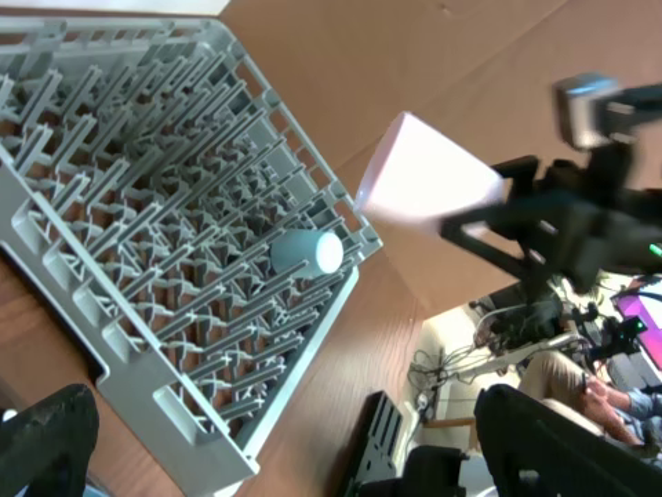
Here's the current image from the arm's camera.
**Question:** What's the depth to the surface at (42, 452) in centimeters? Don't use digits.
**Answer:** Seven centimetres.

**Question:** How far is the surface at (562, 280) from me, looking through this camera in centimeters? Don't use digits.
**Answer:** Thirty centimetres.

**Question:** Work out which of the surface at (28, 474) and the surface at (418, 170) is closer to the camera.
**Answer:** The surface at (28, 474).

